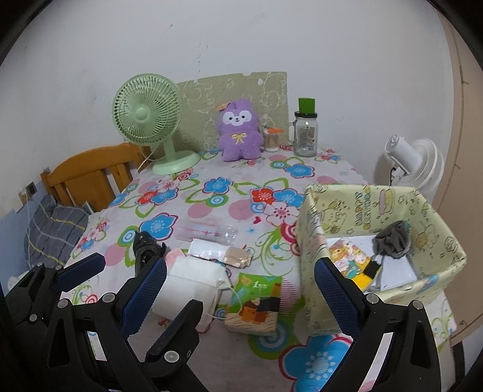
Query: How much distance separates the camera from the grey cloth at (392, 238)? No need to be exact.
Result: Depth: 7 inches.
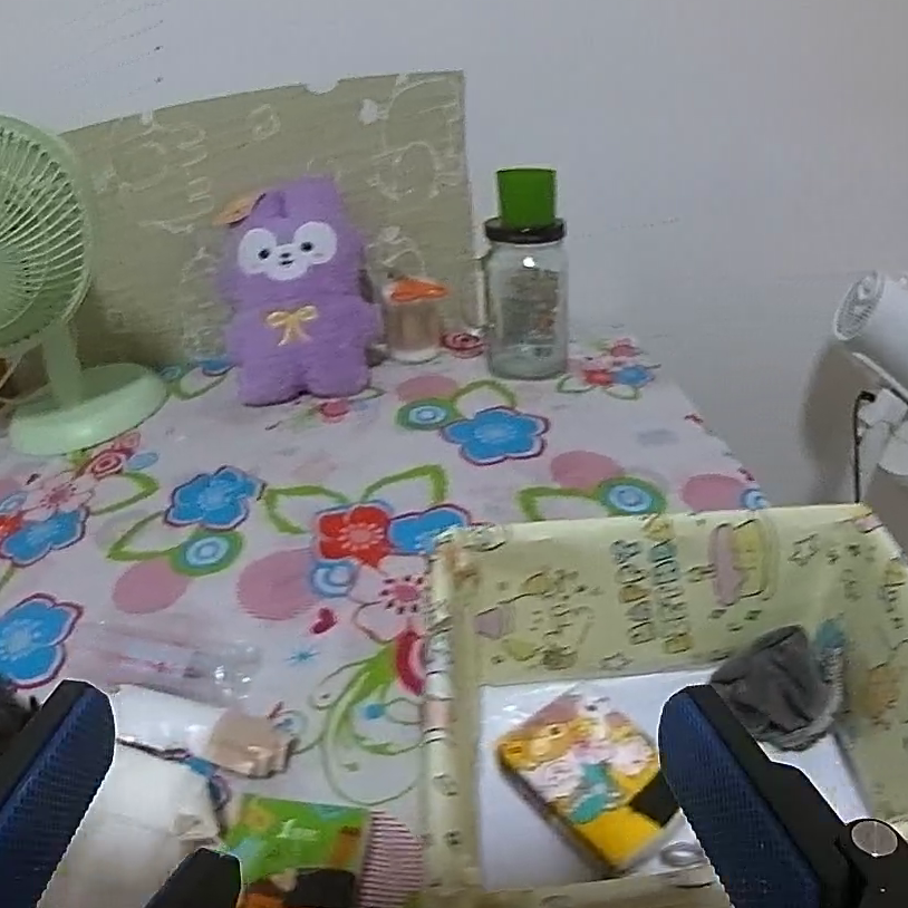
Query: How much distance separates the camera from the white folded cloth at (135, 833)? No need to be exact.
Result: Depth: 9 inches.
